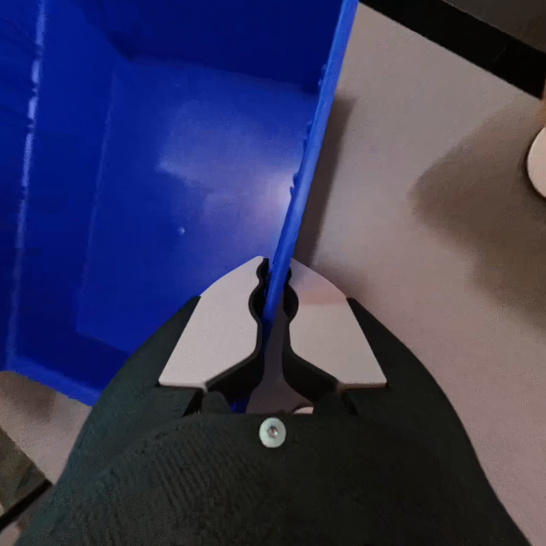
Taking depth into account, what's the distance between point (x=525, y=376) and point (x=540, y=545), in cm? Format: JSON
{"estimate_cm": 12.7}
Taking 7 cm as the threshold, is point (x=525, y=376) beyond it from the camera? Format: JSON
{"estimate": true}
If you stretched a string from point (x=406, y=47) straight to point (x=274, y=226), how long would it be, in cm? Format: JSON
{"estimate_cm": 14.9}
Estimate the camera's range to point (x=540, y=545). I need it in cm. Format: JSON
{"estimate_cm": 16.6}
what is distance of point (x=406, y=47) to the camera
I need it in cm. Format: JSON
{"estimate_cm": 15.5}
